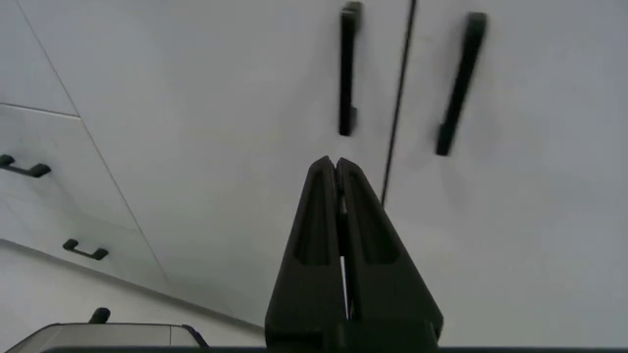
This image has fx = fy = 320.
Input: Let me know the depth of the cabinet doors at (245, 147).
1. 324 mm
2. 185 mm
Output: 1
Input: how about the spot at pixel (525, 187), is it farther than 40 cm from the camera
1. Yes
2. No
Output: 2
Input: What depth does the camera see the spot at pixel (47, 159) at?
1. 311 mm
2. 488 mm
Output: 2
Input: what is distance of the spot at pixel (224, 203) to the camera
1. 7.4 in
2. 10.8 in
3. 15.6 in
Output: 3
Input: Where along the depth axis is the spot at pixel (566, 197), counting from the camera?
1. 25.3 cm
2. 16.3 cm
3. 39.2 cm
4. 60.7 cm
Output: 1
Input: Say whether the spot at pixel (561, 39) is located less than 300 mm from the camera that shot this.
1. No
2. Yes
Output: 2
